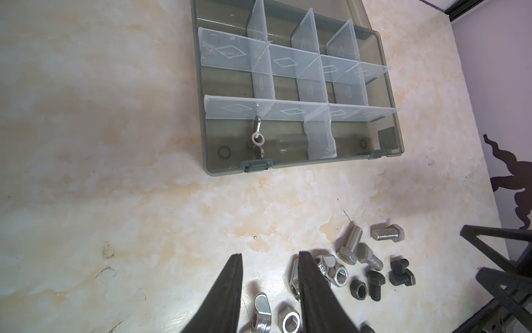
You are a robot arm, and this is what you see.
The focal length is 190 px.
Prompt: Should the black nut near (x=357, y=287) be moved right or left so that it lands in the horizontal middle of the photo?
a: left b: right
Response: a

Prompt: Is the silver nut near (x=337, y=273) within 9 centimeters of the gripper's fingertips, taking the shortest straight path?
a: No b: Yes
Response: a

Prompt: Considering only down and up in the image, which one brings the gripper closer to the black nut near (x=357, y=287)?
a: down b: up
Response: a

